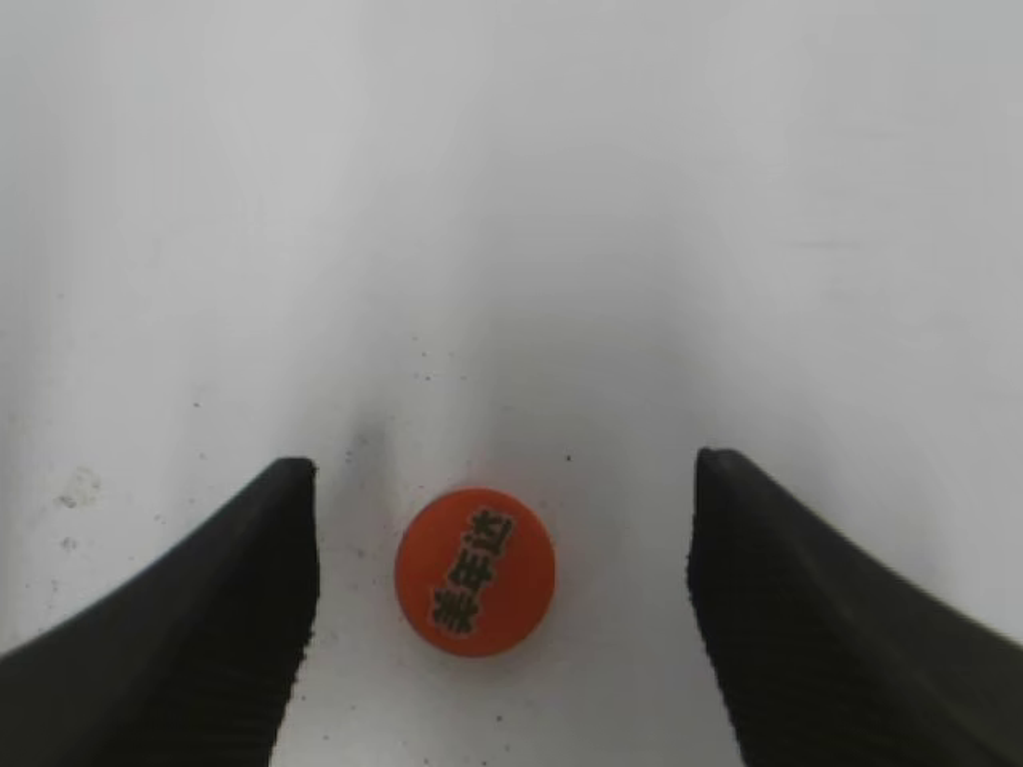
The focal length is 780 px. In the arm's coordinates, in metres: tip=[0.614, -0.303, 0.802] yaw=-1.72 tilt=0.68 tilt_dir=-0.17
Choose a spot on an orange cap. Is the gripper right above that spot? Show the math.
Orange cap: at (477, 569)
Spot straight below the gripper: (504, 524)
Offset right in the picture ≈ -0.005 m
Offset up in the picture ≈ -0.008 m
Picture right, in the arm's axes = (cos(yaw), sin(yaw)) = (cos(-1.72), sin(-1.72)) = (-0.149, -0.989)
Picture up, in the arm's axes = (-sin(yaw), cos(yaw)) = (0.989, -0.149)
Move = offset right × picture right + offset up × picture up = -0.005 × (-0.149, -0.989) + (-0.008) × (0.989, -0.149) = (-0.007, 0.006) m
Target = tip + move = (0.614, -0.303) + (-0.007, 0.006) = (0.607, -0.297) m
Length of the move = √((-0.007)² + 0.006²) = 0.009 m
Lined up (within 0.02 m)? 0.009 < 0.02, so yes
